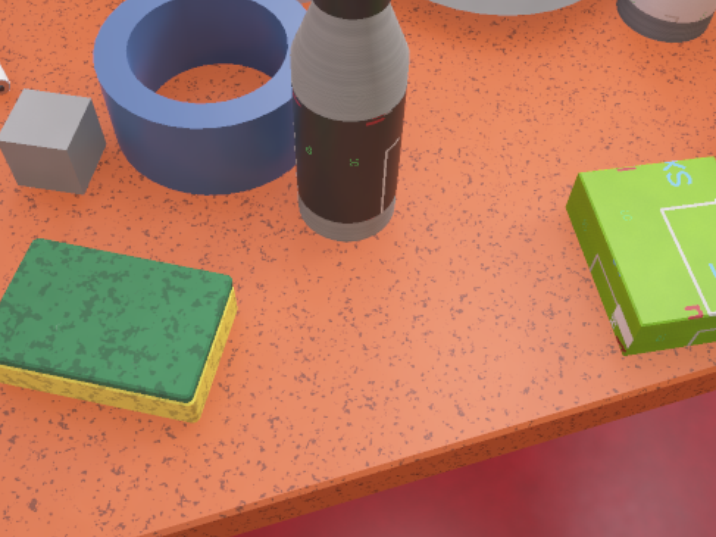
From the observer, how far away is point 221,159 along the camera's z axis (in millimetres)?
391

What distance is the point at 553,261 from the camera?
0.396 m

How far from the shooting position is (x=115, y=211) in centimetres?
40.6

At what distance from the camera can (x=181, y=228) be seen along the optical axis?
401mm

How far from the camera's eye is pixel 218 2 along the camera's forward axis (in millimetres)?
426

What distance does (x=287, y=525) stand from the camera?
123.7cm

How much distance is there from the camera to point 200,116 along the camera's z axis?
37.5 centimetres

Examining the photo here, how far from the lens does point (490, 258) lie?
39.6cm

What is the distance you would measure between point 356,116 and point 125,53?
13.5 cm

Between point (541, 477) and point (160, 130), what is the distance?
1049 mm

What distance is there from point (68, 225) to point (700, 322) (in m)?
0.288

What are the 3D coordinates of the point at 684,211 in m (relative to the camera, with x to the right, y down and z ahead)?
(0.148, -0.026, 0.379)

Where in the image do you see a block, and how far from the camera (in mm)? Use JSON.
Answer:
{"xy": [52, 141], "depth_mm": 385}

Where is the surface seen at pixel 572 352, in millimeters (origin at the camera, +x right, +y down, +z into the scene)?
(94, 37, 370)

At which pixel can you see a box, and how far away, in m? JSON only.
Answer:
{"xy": [674, 256], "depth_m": 0.365}

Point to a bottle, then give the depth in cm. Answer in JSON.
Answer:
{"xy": [349, 91], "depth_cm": 31.7}
